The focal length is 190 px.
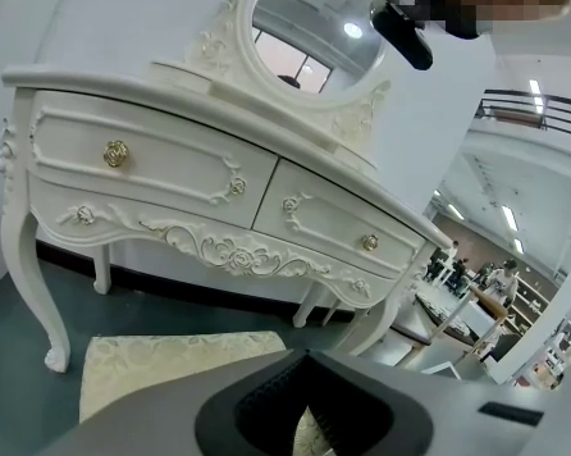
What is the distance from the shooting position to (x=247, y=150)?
0.846ft

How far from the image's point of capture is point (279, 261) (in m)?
0.337

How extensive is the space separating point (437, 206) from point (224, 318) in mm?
5691

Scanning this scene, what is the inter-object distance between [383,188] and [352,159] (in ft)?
0.952

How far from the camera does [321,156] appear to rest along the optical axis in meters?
0.262

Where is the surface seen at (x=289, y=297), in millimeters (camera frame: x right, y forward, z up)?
(19, 963, -362)

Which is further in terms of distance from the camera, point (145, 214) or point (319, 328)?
point (319, 328)

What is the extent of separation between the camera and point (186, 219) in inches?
10.90

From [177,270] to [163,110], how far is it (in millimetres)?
720

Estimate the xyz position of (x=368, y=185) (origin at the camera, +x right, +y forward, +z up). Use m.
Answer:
(0.127, 0.286, 0.070)

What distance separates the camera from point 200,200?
0.268 m

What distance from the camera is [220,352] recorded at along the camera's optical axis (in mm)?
270

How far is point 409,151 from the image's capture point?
28.74 inches

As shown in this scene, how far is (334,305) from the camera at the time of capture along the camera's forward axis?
3.290 feet

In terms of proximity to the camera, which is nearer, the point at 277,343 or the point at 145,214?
the point at 145,214

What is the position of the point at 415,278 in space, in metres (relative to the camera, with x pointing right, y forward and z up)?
(0.349, 0.441, -0.129)

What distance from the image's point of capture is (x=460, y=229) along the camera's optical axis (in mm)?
4563

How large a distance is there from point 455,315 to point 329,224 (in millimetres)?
922

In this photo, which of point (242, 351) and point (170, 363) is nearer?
point (170, 363)

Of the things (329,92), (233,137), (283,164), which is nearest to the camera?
(233,137)

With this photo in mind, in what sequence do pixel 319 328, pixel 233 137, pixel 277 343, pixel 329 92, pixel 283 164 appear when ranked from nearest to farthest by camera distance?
pixel 233 137, pixel 283 164, pixel 277 343, pixel 329 92, pixel 319 328

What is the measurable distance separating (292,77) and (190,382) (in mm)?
757

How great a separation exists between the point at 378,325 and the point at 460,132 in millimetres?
1078
